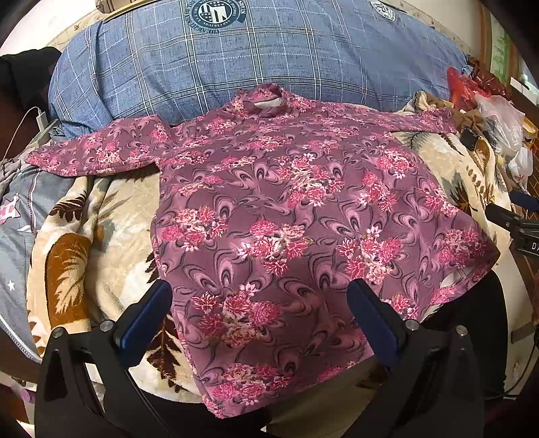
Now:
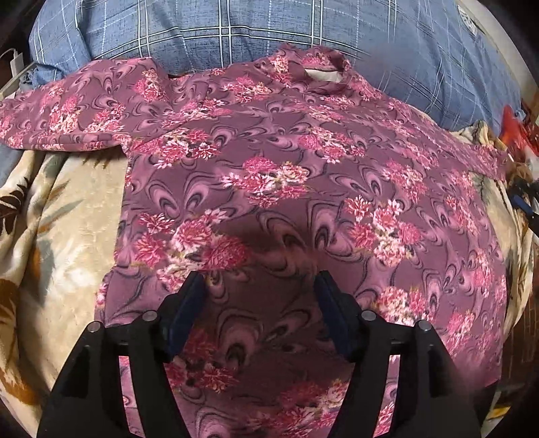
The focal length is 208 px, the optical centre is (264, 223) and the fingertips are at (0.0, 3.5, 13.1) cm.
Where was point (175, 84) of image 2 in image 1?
[175, 130]
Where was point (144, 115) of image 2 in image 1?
[162, 148]
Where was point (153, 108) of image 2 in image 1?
[166, 145]
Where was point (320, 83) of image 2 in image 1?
[266, 109]
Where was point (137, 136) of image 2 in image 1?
[163, 157]
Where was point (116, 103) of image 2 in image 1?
[142, 145]
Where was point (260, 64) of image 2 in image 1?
[226, 107]
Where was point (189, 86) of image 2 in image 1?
[185, 130]
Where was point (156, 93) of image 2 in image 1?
[165, 137]
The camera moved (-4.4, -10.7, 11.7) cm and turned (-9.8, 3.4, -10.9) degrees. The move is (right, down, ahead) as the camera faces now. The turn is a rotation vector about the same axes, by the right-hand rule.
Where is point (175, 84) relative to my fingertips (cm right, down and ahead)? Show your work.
In image 1: (175, 130)
Lens distortion: too large to triangulate
Depth by eye ≈ 20.4 cm
Right of the camera ≈ -11.5 cm
Down from the camera ≈ -17.9 cm
From the fingertips = (right, down, depth) - fingertips = (-11.5, -17.9, 20.4) - (0.0, 3.5, 13.1) = (-11.5, -21.4, 7.3) cm
Between the fingers? no
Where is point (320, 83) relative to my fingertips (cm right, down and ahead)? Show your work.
In image 1: (266, 109)
Lens distortion: too large to triangulate
Depth by eye ≈ 23.7 cm
Right of the camera ≈ 7.8 cm
Down from the camera ≈ -19.9 cm
From the fingertips = (right, down, depth) - fingertips = (7.8, -19.9, 23.7) - (0.0, 3.5, 13.1) = (7.8, -23.4, 10.6) cm
Between the fingers? no
